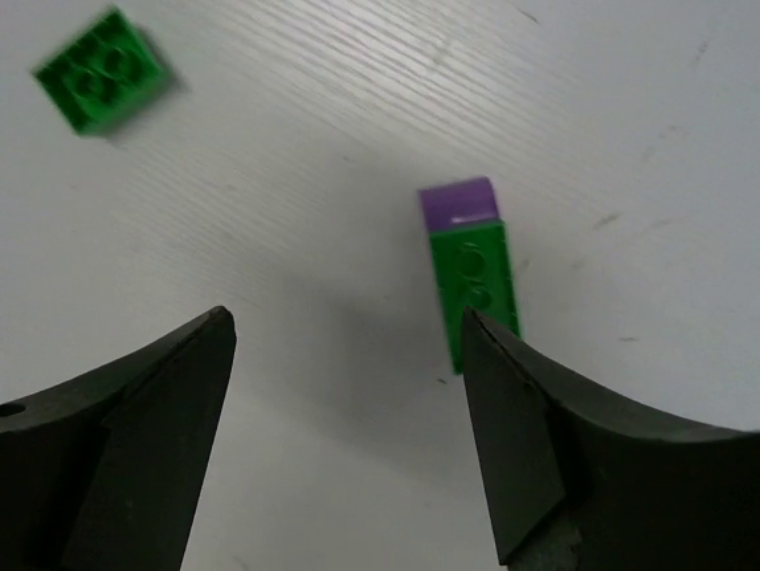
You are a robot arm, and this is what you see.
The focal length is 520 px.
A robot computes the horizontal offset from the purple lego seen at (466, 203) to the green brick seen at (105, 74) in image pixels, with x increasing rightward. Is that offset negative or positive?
Negative.
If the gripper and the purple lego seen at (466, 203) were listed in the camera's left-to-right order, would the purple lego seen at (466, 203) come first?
No.
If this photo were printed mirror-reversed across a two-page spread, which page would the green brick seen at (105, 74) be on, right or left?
Right.
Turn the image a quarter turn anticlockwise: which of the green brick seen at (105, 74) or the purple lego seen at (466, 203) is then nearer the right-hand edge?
The purple lego.
